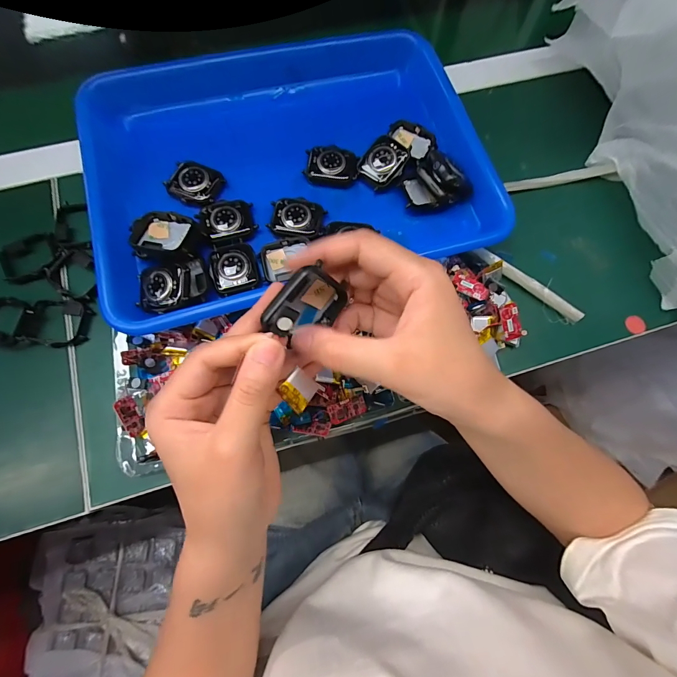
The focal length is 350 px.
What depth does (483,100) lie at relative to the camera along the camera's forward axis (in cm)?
36.9

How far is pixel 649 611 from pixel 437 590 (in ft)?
0.406

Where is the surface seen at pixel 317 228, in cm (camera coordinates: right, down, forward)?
(-1.8, -9.4, 29.4)

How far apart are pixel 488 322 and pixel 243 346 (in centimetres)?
20.5

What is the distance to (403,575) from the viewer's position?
274 mm

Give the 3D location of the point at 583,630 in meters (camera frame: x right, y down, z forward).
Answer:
(0.153, 0.182, 0.216)

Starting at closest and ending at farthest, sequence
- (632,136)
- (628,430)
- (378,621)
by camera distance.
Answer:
(378,621), (632,136), (628,430)

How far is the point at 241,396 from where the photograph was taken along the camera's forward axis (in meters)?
0.157

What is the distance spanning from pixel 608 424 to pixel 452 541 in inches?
19.36

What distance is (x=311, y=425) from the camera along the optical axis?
0.255 meters

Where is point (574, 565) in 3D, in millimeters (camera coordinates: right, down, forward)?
(170, 163, 250)

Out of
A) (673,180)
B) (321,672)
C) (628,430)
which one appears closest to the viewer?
(321,672)

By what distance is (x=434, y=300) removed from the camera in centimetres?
17.3

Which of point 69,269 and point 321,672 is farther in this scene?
point 69,269

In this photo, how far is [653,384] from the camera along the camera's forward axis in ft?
1.890

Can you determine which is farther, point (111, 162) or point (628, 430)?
point (628, 430)

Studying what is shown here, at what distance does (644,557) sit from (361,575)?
0.647 ft

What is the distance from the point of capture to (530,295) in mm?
303

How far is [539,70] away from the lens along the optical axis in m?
0.353

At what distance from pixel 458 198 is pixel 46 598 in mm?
1048

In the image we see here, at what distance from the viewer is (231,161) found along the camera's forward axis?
333mm

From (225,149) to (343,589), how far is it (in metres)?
0.407
